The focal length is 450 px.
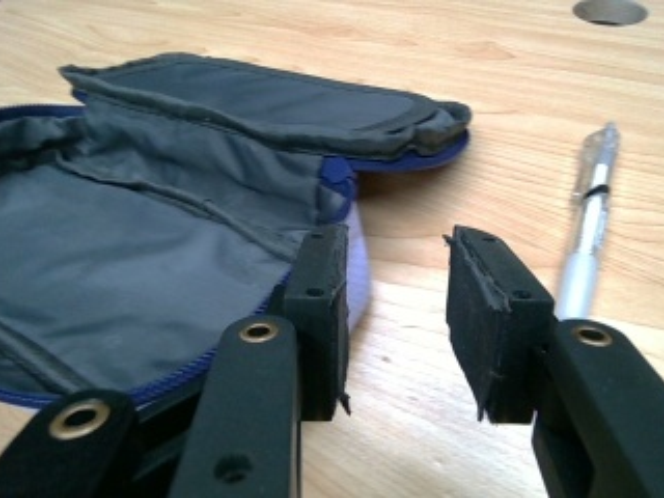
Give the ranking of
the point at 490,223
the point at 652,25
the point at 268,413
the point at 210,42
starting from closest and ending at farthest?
the point at 268,413 < the point at 490,223 < the point at 652,25 < the point at 210,42

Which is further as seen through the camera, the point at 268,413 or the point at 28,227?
the point at 28,227

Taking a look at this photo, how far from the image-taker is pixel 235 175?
0.676 ft

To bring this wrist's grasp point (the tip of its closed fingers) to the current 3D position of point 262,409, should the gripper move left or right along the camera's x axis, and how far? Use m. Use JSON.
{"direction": "left", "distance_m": 0.025}

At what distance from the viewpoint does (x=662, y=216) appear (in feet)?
0.60

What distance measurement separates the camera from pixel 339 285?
0.08m

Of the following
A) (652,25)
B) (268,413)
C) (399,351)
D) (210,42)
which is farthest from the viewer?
(210,42)

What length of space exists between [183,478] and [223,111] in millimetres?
188

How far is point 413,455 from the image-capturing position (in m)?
0.14

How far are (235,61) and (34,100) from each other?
14.4 centimetres

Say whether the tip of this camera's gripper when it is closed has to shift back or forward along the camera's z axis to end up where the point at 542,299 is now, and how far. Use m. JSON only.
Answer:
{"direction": "back", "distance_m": 0.040}

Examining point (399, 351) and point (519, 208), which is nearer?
point (399, 351)

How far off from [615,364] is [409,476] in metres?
0.09

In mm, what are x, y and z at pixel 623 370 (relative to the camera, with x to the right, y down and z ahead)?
(40, 17, 60)

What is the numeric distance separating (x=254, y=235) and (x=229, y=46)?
0.21 meters

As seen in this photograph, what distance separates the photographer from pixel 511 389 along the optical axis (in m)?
0.08

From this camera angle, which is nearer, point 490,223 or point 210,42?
point 490,223

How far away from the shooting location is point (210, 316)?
171mm

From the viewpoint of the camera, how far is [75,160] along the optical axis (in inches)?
10.04

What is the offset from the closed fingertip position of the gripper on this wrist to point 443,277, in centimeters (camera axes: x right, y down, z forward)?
(2.8, 0.5, 6.6)

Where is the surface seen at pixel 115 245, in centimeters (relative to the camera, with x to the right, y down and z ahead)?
(-9.3, -0.1, 20.1)

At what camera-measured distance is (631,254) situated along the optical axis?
0.562 ft

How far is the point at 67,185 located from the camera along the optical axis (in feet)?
0.78

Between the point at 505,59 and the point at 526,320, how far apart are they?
26.2 cm

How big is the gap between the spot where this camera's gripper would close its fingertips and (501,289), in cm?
3.8

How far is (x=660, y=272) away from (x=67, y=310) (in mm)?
227

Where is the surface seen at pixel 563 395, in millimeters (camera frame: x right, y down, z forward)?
(34, 22, 64)
